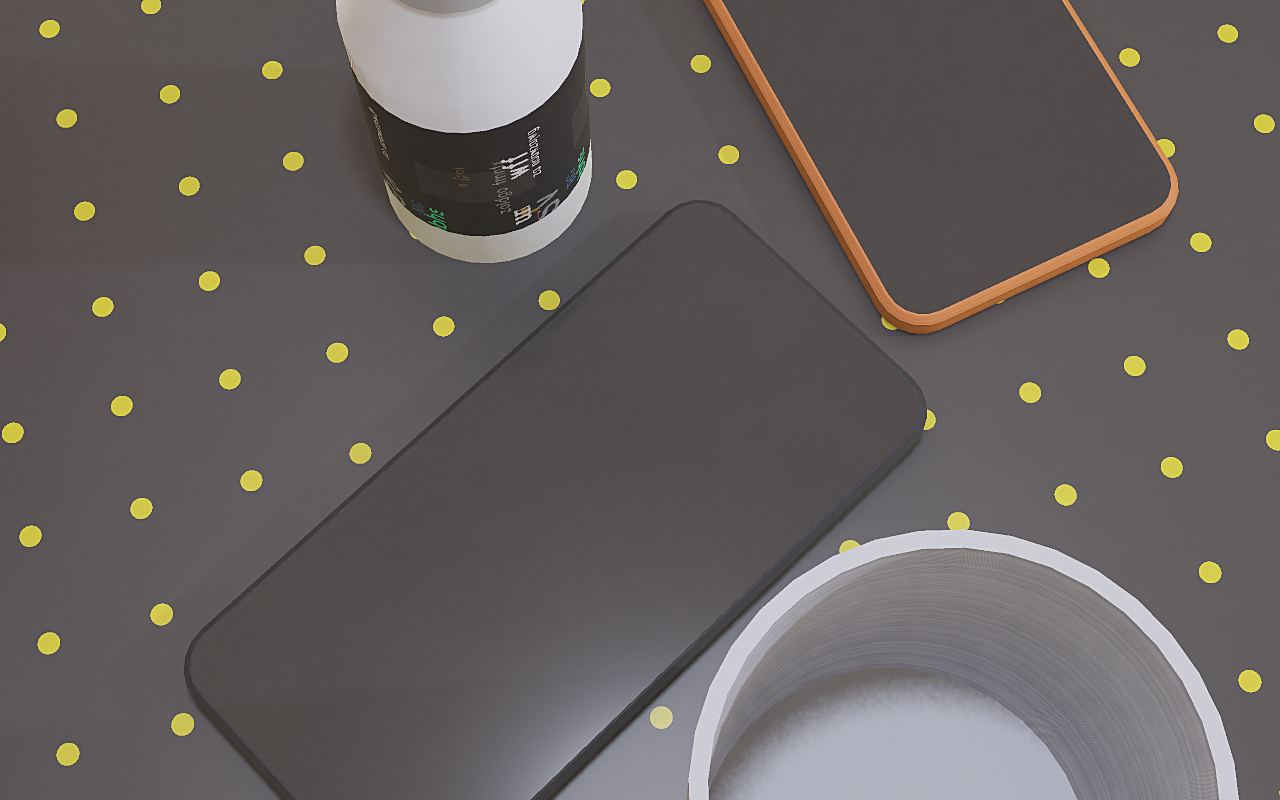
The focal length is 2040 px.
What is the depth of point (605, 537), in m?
0.42
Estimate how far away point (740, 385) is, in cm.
43.3
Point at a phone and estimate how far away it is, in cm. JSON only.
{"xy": [562, 531], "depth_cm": 42.3}
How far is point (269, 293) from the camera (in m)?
0.45
